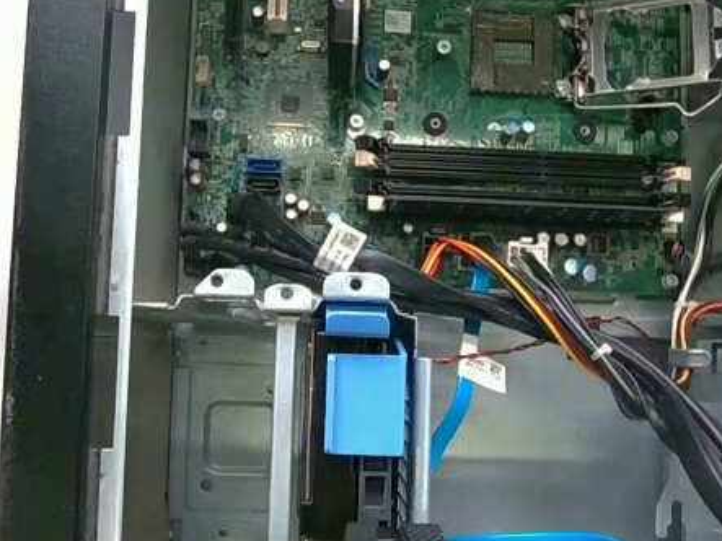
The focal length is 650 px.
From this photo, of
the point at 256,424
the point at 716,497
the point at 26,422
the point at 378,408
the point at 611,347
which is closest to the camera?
the point at 26,422

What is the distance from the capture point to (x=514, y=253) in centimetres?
29.3

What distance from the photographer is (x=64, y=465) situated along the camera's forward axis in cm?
14.4

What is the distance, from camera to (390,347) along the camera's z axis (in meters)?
0.176

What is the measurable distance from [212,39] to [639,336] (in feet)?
0.843

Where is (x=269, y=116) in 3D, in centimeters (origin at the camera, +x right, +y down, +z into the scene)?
(-4.4, -7.4, 31.7)

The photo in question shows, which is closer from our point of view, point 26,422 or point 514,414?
point 26,422

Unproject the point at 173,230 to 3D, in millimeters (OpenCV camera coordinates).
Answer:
(-84, -18, 289)

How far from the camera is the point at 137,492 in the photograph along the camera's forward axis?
0.242 metres

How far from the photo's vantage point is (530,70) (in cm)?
32.6

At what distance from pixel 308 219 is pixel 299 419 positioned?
0.156 metres

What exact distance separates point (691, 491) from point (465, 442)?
0.339ft

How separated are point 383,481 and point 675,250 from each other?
8.34 inches

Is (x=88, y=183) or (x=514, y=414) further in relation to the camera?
(x=514, y=414)

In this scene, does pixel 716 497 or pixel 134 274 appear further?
pixel 716 497

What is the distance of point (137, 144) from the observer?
161 millimetres

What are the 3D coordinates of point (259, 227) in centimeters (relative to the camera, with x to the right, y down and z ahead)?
(-4.1, -1.7, 26.0)

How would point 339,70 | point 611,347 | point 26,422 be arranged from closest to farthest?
point 26,422
point 611,347
point 339,70

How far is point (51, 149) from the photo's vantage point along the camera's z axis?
0.499ft

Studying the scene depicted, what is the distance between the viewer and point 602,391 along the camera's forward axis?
0.331 metres

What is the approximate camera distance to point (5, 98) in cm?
32.9

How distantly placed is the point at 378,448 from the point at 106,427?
67mm

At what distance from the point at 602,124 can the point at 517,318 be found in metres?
0.126
